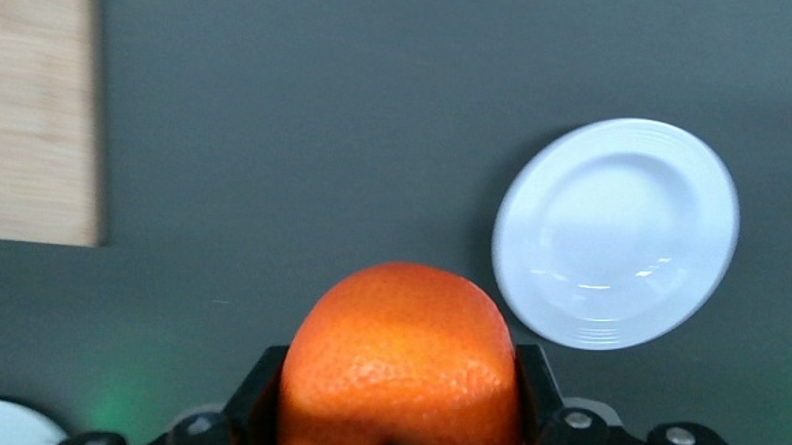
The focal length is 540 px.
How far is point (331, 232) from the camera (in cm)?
47.4
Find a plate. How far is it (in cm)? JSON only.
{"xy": [617, 225], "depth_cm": 50.1}
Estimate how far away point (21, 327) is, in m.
0.47
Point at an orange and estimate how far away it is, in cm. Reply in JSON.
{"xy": [400, 416], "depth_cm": 12.2}
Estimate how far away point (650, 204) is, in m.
0.49
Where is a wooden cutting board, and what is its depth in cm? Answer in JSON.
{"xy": [47, 90], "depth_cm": 39.9}
